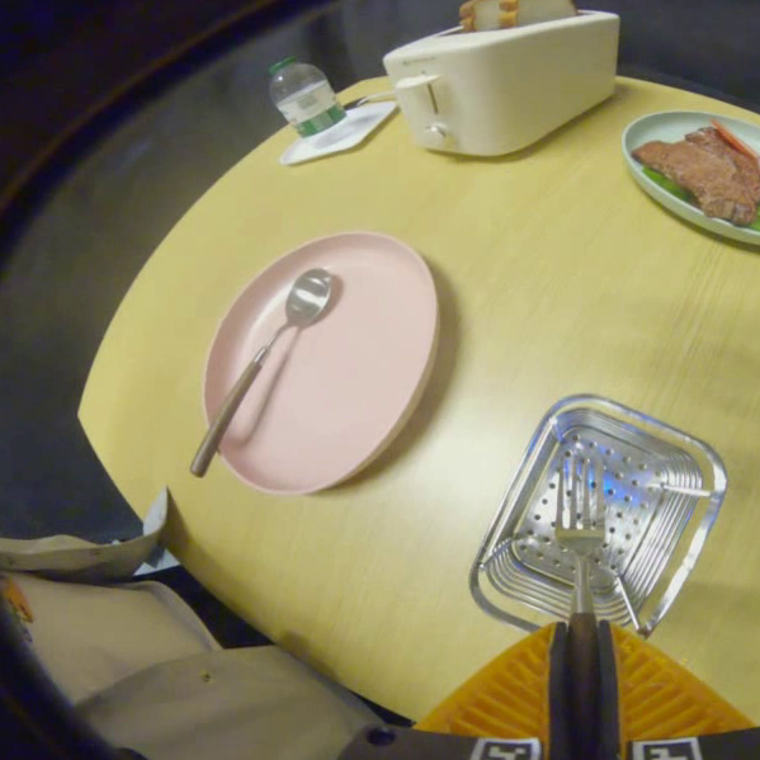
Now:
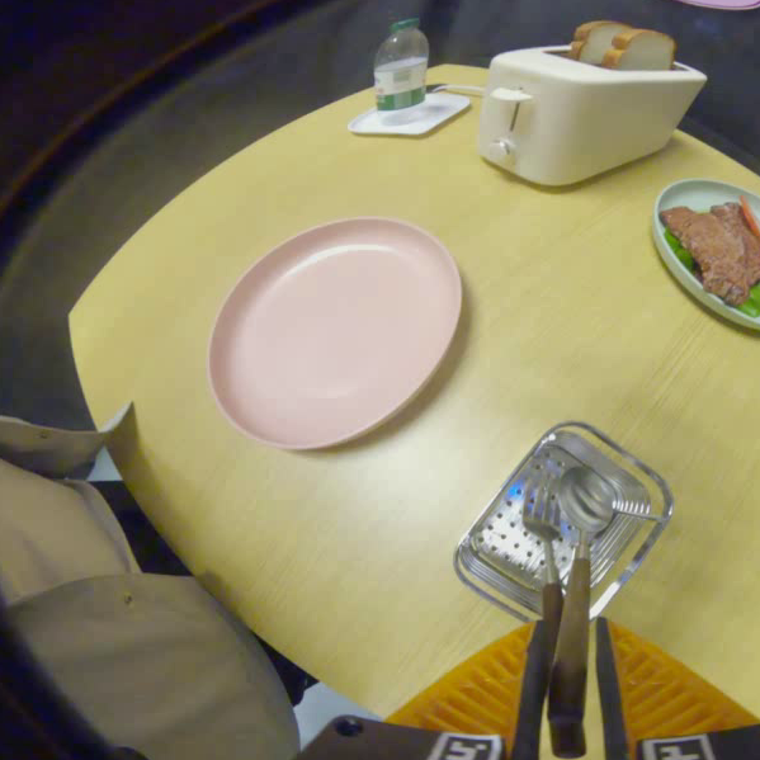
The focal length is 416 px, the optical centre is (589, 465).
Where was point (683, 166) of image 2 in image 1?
[640, 106]
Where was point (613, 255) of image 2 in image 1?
[592, 204]
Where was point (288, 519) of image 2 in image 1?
[329, 561]
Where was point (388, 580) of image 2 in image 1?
[445, 605]
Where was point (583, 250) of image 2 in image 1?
[557, 207]
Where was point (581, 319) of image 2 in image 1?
[578, 277]
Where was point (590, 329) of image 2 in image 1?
[591, 286]
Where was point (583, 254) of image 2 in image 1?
[558, 211]
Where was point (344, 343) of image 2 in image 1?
[332, 368]
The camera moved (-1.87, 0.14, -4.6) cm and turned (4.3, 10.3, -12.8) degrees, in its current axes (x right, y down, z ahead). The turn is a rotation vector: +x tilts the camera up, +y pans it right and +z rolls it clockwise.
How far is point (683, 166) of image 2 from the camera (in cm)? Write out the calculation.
In image 1: (640, 106)
Lens distortion: too large to triangulate
Estimated depth ≈ 36.2 cm
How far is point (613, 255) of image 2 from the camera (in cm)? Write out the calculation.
In image 1: (592, 204)
Lens distortion: too large to triangulate
Estimated depth ≈ 33.4 cm
